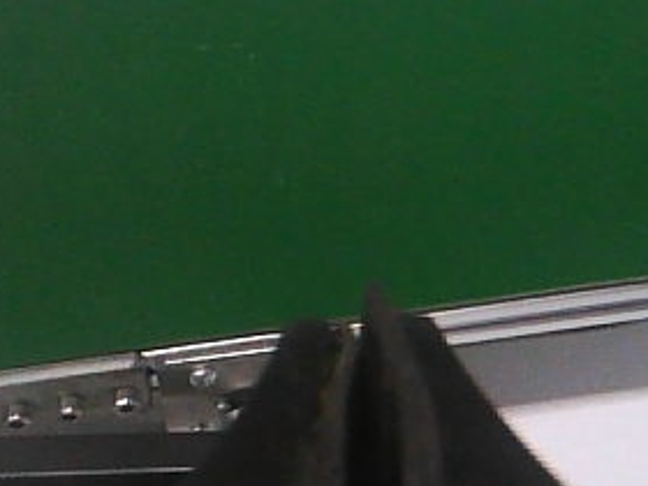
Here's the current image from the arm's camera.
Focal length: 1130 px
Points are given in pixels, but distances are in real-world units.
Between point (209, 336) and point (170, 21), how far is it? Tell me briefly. About 4.7 inches, straight-line.
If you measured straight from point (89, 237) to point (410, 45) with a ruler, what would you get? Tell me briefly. 4.8 inches or so.
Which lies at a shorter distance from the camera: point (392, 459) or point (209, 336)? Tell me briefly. Point (392, 459), by the look of it.
